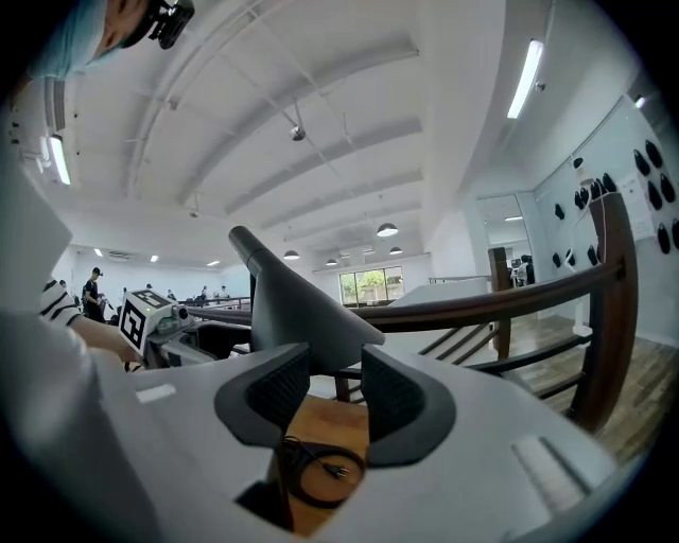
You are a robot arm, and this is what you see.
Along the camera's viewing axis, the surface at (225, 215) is 14.8ft out.
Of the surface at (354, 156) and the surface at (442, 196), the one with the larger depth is the surface at (354, 156).
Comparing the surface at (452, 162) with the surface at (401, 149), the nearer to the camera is the surface at (452, 162).
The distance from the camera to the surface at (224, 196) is 12.9ft.
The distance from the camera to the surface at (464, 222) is 8.5ft.
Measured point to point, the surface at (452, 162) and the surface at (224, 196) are 18.0ft apart.
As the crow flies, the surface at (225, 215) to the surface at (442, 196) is 19.9ft.
